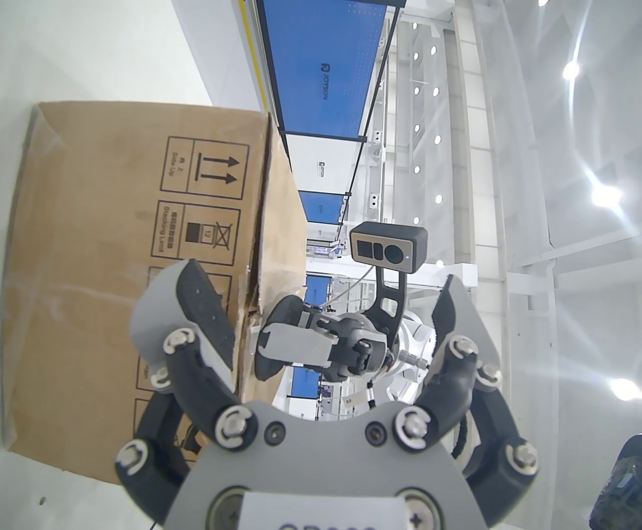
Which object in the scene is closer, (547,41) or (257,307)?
(257,307)

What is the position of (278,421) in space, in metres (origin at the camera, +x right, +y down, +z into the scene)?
(-0.013, 0.041, 0.061)

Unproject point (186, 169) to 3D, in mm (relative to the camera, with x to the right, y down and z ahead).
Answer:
(-77, -53, 130)

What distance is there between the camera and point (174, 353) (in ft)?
0.233

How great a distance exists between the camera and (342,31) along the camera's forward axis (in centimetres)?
173.8

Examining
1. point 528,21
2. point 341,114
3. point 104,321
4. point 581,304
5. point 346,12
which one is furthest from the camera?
point 528,21

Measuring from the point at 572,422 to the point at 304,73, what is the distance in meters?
5.731

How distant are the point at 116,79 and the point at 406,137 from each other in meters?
8.114

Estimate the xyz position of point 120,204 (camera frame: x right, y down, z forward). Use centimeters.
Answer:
(-11.6, -3.4, 12.9)

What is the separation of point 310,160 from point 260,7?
1.661m

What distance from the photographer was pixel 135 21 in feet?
0.662

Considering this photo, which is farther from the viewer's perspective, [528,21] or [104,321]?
[528,21]

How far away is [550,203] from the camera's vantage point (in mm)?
4009

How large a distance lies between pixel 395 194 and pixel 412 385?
7311 mm

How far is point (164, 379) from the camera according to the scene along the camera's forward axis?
7.3cm

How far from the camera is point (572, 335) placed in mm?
3409

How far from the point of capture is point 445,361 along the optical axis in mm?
74

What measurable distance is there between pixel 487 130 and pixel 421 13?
345.7 centimetres

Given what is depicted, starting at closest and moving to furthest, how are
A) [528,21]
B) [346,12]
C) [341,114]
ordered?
[346,12] < [341,114] < [528,21]

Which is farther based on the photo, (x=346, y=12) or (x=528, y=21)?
(x=528, y=21)

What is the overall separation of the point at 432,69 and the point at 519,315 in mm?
6900

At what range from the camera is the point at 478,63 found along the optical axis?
17.993 ft

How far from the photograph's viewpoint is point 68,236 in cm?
12.8
